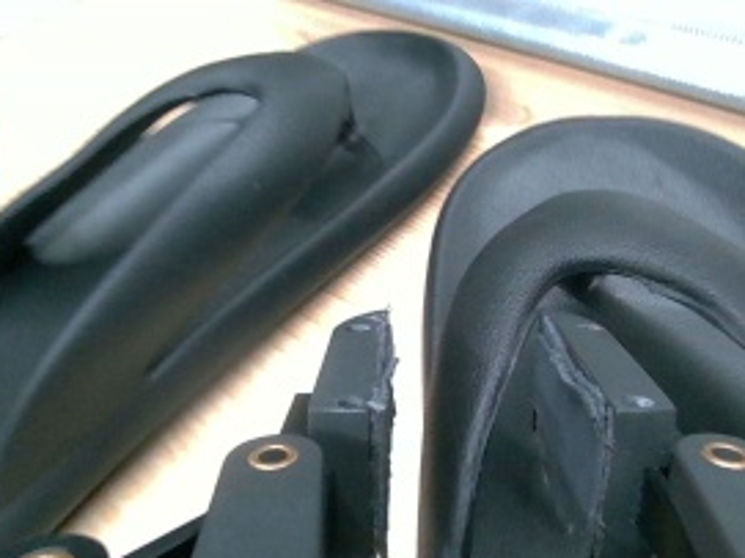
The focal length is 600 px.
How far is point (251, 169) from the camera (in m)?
0.164
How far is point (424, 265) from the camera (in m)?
0.201
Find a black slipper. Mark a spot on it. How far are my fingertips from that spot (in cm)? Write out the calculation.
Where the fingertips would meet: at (463, 364), depth ≈ 11.2 cm
Black slipper: at (127, 279), depth ≈ 15.5 cm
Ahead = object depth − fingertip depth = 15.5 − 11.2 = 4.3 cm
Right of the fingertips ≈ -8.4 cm
Down from the fingertips ≈ -2.0 cm
Straight-line distance = √(ahead² + right² + down²) = √(4.3² + (-8.4)² + (-2.0)²) = 9.6 cm
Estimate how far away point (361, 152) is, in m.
0.208
